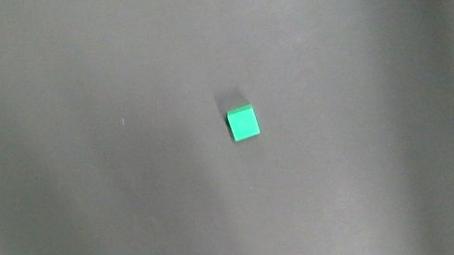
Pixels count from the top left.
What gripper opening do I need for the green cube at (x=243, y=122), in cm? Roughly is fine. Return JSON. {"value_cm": 4}
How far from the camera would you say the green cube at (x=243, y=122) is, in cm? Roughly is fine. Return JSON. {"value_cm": 50}
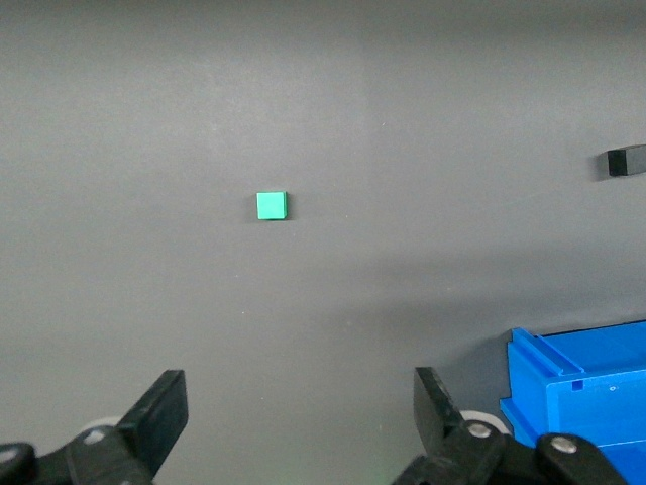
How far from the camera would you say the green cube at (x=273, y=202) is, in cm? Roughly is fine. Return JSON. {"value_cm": 54}
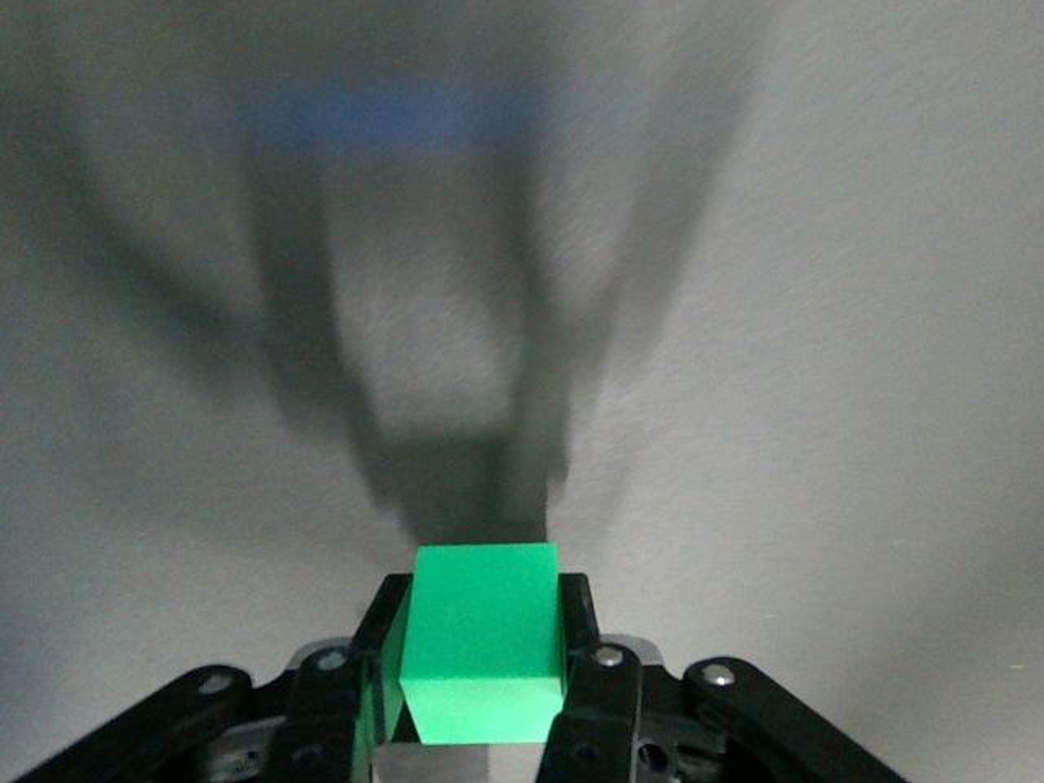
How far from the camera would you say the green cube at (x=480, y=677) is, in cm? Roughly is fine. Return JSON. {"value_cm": 13}
